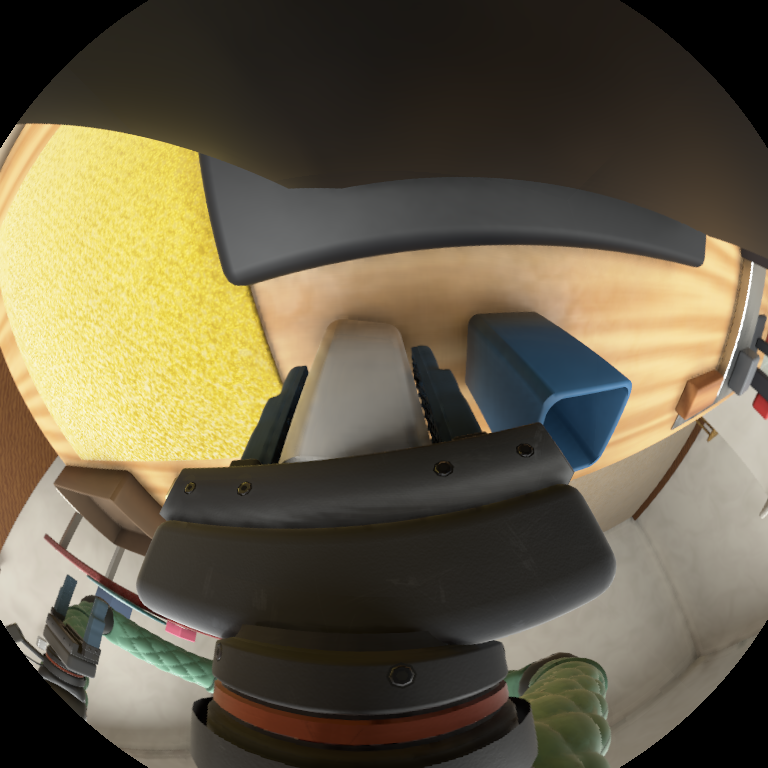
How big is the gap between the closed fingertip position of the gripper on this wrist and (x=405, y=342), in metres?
0.048

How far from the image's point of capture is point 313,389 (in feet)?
0.319

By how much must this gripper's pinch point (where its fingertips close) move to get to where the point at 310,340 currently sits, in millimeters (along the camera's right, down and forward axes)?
(-37, -22, 28)

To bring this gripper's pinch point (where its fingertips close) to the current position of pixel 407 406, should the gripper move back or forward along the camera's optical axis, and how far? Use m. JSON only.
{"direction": "back", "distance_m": 0.058}

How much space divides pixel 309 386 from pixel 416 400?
1.62 inches

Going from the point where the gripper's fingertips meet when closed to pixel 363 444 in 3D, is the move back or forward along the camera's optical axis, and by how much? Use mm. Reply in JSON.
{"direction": "back", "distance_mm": 77}

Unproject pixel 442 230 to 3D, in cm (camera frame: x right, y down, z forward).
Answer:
(2.7, -7.2, 11.2)

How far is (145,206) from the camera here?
0.350ft

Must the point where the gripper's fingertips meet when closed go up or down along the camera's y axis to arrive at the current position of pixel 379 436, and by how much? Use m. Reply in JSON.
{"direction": "down", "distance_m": 0.023}

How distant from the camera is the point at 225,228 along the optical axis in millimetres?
102

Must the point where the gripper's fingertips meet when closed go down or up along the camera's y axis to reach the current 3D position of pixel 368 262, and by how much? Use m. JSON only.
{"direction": "up", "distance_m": 0.067}

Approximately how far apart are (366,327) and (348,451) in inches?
3.89

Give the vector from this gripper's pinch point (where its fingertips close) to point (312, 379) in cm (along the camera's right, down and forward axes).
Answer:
(-1.5, 0.6, -4.7)

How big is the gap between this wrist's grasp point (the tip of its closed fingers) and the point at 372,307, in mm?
46

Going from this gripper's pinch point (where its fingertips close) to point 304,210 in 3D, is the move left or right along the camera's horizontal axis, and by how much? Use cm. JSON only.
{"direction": "left", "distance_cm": 2.3}

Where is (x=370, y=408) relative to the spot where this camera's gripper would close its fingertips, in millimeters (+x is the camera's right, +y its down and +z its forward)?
(8, 15, -62)

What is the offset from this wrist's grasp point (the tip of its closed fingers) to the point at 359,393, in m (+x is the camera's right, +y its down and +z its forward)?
(0.004, 0.011, -0.055)

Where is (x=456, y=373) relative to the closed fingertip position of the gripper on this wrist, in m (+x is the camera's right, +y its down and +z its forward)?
(0.068, -0.001, 0.048)

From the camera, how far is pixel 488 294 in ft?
0.551
